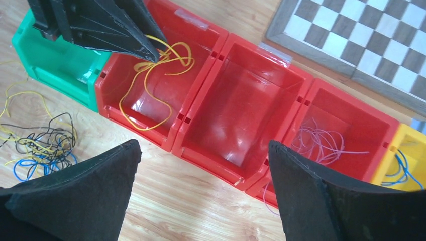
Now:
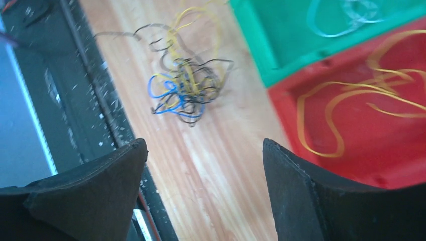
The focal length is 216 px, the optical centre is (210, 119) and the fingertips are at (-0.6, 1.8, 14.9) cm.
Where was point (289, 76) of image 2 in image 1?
[96, 96]
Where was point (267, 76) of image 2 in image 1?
[90, 105]
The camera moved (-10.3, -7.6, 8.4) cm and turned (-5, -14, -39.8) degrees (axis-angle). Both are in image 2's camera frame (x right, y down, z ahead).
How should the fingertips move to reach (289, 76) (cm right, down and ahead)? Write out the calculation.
Match in image 1: (96, 96)
Lens distortion: small
Without the rotation = (96, 96) rotated by (5, 14, 39.8) degrees = (195, 33)
Disparity in x = 195 - 289 = -94 px
Pixels from centre = 195 - 210 = -15 px
Depth = (focal length * move right - pixels from centre * move ahead) / disparity = (216 * (-10.3) - (-15) * 8.4) / (-94) = (-2224.8 - (-126)) / (-94) = -2098.8 / (-94) = 22.3 cm
Right of the camera = (x - centre x) * depth / focal length = (289 - 210) * 22.3 / 216 = 8.2 cm
Down from the camera = (y - centre y) * depth / focal length = (76 - 119) * 22.3 / 216 = -4.4 cm
From the fingertips = (right, down, depth) - fingertips = (8.2, -4.4, 22.3) - (-0.6, 1.8, 14.9) = (8.8, -6.2, 7.4) cm
Between the fingers? no
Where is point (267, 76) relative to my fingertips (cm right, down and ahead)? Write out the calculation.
Match in image 1: (90, 105)
Lens distortion: small
Without the rotation = (90, 105) rotated by (5, 14, 39.8) degrees = (186, 37)
Disparity in x = 186 - 267 = -81 px
Pixels from centre = 186 - 210 = -24 px
Depth = (focal length * move right - pixels from centre * move ahead) / disparity = (216 * (-10.3) - (-24) * 8.4) / (-81) = (-2224.8 - (-201.6)) / (-81) = -2023.2 / (-81) = 25.0 cm
Right of the camera = (x - centre x) * depth / focal length = (267 - 210) * 25.0 / 216 = 6.6 cm
Down from the camera = (y - centre y) * depth / focal length = (76 - 119) * 25.0 / 216 = -5.0 cm
From the fingertips = (right, down, depth) - fingertips = (6.6, -5.0, 25.0) - (-0.6, 1.8, 14.9) = (7.2, -6.8, 10.1) cm
Between the fingers? no
